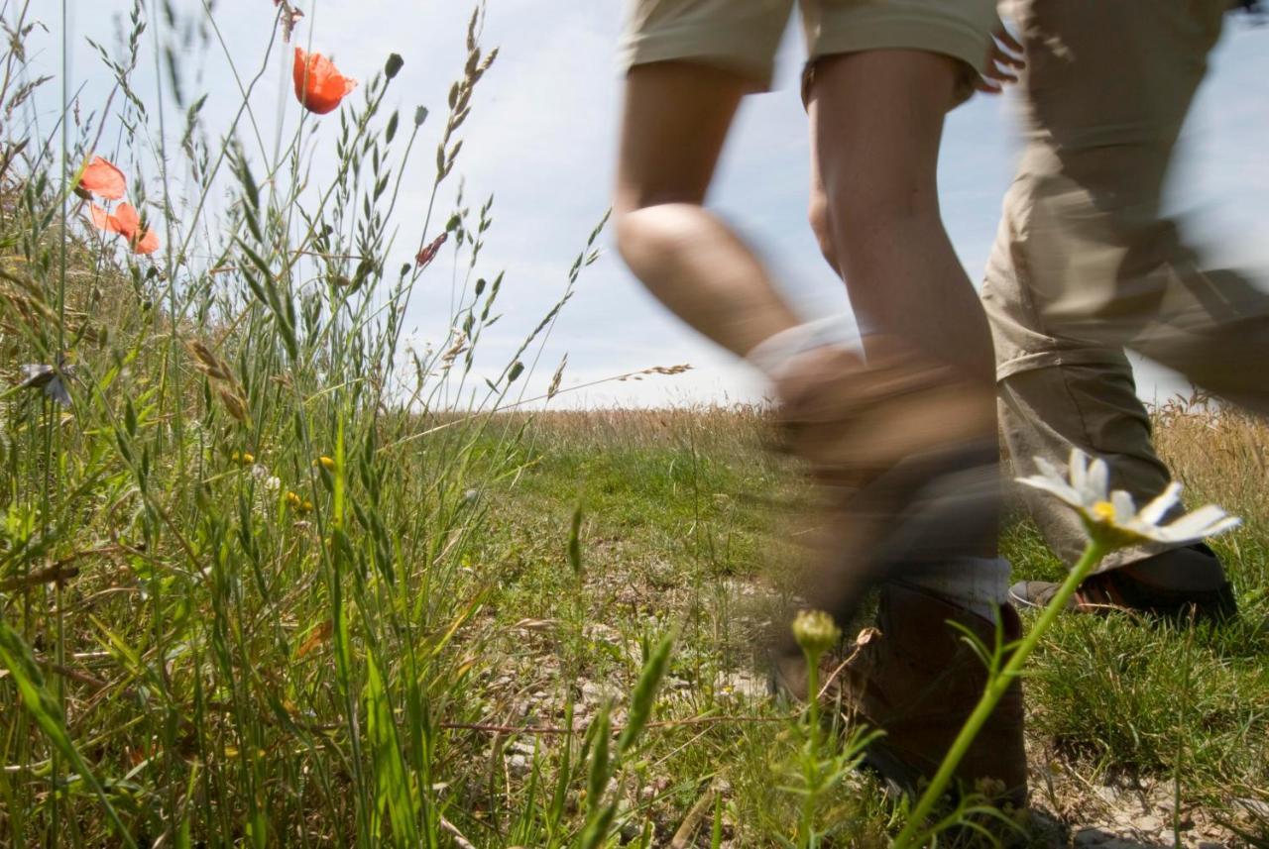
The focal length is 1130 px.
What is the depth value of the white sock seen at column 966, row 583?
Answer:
0.924 m
